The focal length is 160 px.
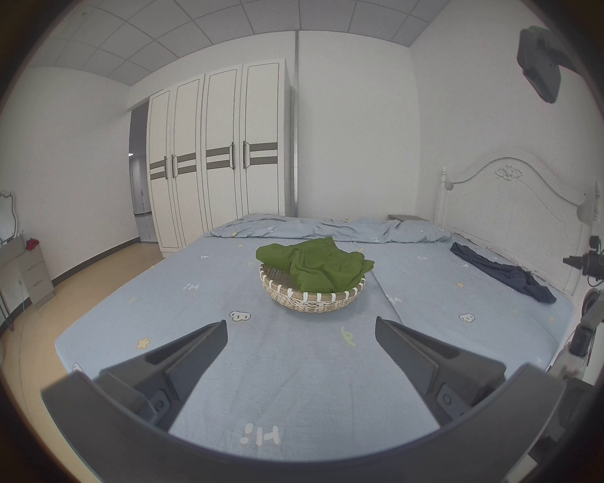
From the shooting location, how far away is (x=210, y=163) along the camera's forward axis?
4.294 feet

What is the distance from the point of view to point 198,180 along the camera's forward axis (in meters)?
1.360

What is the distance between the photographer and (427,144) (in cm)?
143.6

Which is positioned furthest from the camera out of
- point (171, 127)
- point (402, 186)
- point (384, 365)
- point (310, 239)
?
point (402, 186)

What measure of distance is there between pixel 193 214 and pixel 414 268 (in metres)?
1.840

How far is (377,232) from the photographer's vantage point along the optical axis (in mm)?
912

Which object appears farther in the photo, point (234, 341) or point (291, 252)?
point (291, 252)

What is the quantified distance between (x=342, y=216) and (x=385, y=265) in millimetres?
1390

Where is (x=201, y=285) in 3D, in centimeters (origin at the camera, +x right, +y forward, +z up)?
(-31.8, 46.2, -14.0)

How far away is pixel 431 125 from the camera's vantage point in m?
1.300

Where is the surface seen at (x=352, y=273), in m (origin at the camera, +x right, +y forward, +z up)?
(0.125, 0.390, -0.077)

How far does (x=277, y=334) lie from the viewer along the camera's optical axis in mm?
311

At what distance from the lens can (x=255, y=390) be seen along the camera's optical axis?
0.195 meters

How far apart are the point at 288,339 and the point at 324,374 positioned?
10.1 centimetres

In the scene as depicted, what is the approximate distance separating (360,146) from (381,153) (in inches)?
10.89

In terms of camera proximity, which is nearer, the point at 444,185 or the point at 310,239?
the point at 310,239

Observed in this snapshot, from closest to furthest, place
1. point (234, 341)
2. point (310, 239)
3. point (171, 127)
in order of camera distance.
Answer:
1. point (234, 341)
2. point (310, 239)
3. point (171, 127)

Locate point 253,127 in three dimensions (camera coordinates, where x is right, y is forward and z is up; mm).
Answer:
(-413, 1198, 987)

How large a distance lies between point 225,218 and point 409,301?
5.064 feet

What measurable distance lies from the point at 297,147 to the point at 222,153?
2.750 feet

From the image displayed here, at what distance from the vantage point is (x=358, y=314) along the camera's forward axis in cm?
36.4

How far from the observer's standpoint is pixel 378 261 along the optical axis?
650mm

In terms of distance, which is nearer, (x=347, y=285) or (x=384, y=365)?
(x=384, y=365)
